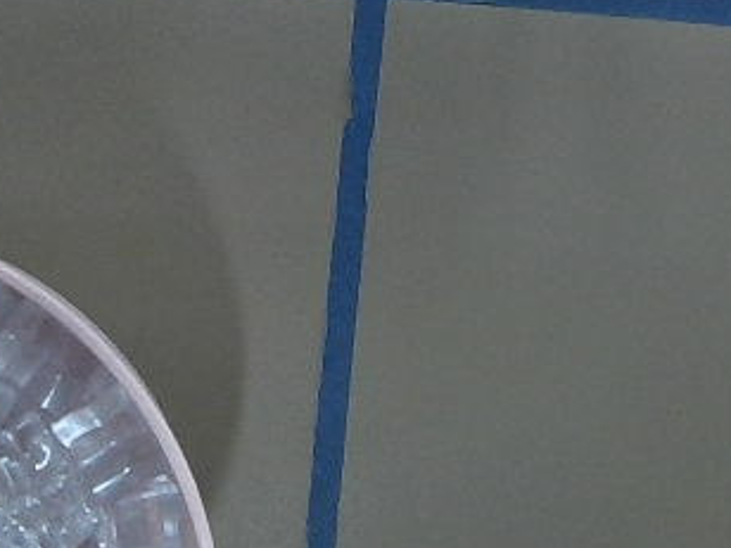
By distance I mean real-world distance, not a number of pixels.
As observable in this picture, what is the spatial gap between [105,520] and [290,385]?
7.8 cm

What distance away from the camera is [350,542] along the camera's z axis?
0.369m

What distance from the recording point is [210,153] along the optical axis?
348mm

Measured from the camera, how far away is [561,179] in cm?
35.8

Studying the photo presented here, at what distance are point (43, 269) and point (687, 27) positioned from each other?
0.724 ft

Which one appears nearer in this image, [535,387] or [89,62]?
[89,62]

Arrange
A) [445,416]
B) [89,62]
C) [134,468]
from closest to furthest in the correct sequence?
[134,468], [89,62], [445,416]

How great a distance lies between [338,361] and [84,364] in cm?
9.4

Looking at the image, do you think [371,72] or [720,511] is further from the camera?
[720,511]

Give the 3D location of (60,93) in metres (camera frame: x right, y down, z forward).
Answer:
(-0.098, -0.058, 0.342)

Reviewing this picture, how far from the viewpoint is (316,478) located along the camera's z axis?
1.198 feet

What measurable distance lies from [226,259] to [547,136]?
11.0cm

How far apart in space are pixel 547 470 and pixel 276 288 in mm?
106

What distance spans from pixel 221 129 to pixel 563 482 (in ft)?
0.524

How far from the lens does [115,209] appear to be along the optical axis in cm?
34.8

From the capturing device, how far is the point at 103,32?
34.1 centimetres

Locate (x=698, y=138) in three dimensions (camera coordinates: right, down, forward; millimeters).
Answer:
(107, -44, 360)

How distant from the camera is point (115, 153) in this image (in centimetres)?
34.6

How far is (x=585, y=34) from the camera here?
353mm

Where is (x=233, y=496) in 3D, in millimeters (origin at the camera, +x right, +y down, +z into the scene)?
(-43, 73, 364)

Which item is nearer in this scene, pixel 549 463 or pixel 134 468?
pixel 134 468

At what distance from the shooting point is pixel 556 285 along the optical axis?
0.363 meters

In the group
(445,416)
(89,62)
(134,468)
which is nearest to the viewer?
(134,468)
